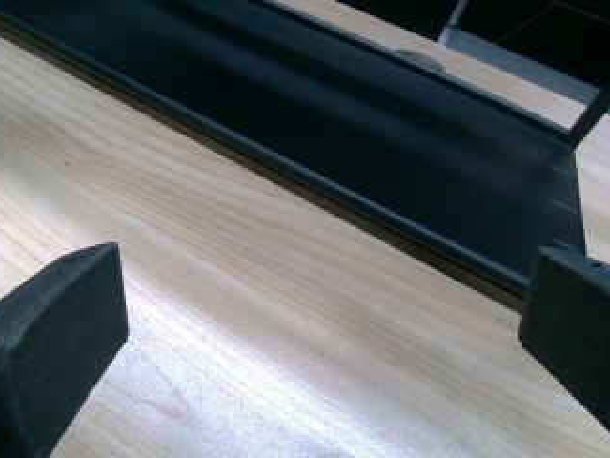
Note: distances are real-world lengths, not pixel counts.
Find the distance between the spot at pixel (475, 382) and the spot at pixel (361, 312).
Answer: My estimate is 0.063m.
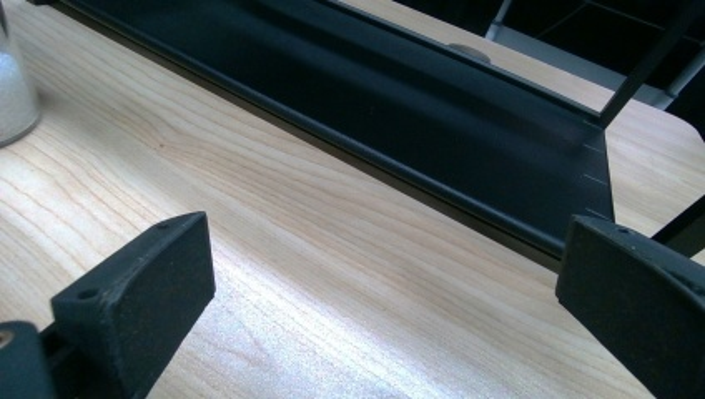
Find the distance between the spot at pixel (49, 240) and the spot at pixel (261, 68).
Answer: My estimate is 0.200m.
